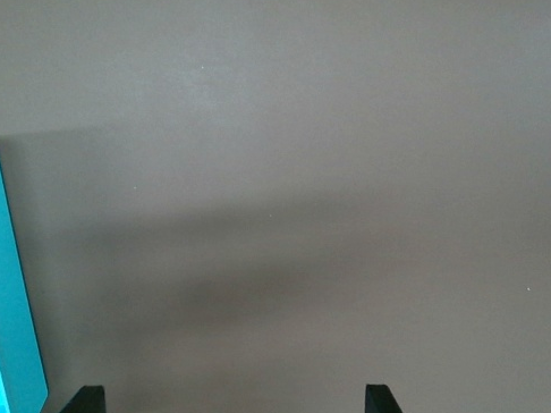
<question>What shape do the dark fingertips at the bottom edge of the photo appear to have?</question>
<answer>Blunt, with flat tops and slanted sides</answer>
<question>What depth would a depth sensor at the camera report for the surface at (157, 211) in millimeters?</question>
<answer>469</answer>
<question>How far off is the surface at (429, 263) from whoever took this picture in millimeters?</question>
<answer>516</answer>
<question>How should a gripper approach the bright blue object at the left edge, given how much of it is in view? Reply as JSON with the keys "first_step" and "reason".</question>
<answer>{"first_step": "Move the camera left to see more of the object before trying to grasp it", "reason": "Only part of it is in view, so its full shape and a good grasp point can't be seen"}</answer>
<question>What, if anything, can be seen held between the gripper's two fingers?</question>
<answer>Nothing visible</answer>
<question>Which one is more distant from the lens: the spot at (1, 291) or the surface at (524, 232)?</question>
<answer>surface at (524, 232)</answer>
